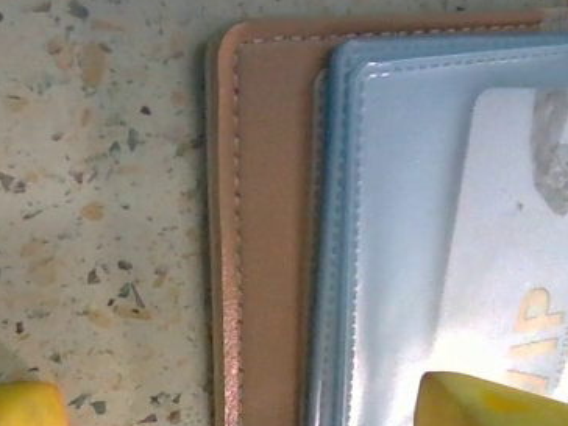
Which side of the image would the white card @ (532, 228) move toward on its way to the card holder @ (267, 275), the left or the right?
left

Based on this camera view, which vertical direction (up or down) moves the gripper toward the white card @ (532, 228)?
up

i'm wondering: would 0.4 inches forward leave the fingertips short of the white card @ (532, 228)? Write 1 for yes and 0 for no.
1

